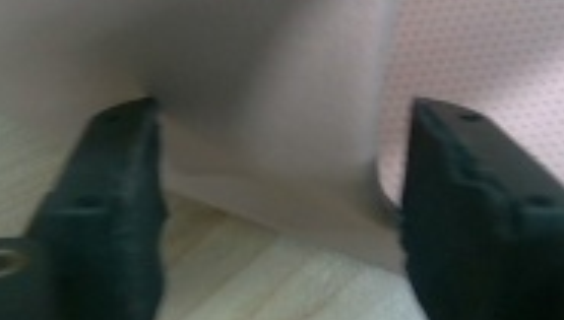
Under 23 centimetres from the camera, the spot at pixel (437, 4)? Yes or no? yes
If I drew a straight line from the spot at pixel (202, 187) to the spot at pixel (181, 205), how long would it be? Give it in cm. The spot at pixel (202, 187) and the spot at pixel (181, 205) sit about 1.0 centimetres from each other.
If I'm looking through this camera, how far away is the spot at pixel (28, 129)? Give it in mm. The range from the camera to the spot at pixel (28, 129) is 151 millimetres.
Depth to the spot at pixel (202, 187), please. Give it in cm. The distance between the lens and the spot at pixel (202, 187) is 14.7 centimetres.
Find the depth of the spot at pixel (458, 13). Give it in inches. The distance between the lens and the spot at pixel (458, 13) is 6.1 inches.
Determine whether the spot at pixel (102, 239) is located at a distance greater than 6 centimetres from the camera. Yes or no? yes
